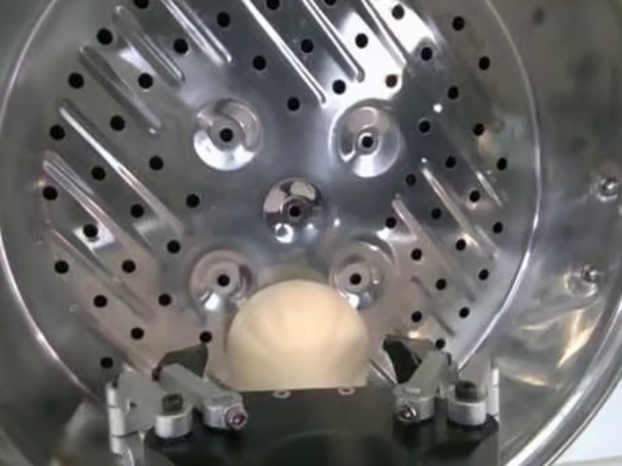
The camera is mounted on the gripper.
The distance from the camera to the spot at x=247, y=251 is 23.3 centimetres.
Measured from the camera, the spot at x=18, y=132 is 18.7 centimetres away.
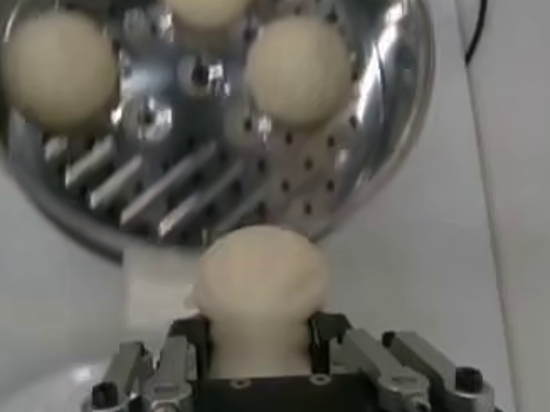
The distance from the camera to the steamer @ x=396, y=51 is 38.8 centimetres.
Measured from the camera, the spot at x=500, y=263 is 59.0 centimetres away.
